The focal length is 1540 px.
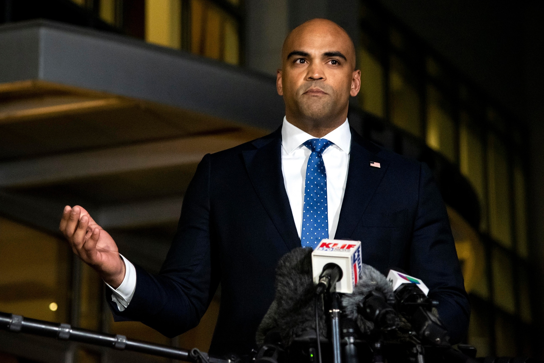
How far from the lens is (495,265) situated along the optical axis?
38719 millimetres

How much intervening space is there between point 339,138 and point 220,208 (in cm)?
51

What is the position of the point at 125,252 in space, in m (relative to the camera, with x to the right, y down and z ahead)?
(-2.06, 1.00, 21.59)

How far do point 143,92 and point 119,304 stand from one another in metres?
9.27

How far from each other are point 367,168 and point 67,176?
1261cm

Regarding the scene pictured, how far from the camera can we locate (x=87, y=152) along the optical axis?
17172 mm

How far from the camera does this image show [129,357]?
67.9 ft

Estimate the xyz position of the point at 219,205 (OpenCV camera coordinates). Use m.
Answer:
(-0.18, 0.08, 5.37)

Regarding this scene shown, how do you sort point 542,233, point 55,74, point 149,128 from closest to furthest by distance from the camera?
point 55,74 → point 149,128 → point 542,233

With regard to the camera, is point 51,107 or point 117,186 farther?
point 117,186

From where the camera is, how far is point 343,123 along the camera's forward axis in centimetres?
559

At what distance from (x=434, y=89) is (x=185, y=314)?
2983cm

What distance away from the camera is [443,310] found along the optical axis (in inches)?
176

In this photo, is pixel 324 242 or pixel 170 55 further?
pixel 170 55

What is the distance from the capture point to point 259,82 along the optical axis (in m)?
15.1

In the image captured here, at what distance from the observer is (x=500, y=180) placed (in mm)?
40406

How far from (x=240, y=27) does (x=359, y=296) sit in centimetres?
1778

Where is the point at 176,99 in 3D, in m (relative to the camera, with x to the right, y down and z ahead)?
(-0.87, -0.75, 14.06)

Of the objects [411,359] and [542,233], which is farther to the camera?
[542,233]

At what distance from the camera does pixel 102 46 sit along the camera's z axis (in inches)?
524

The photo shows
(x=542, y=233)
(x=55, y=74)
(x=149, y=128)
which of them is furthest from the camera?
(x=542, y=233)

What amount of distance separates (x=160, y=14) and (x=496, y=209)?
22.2 m

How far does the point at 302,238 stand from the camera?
4.96 meters
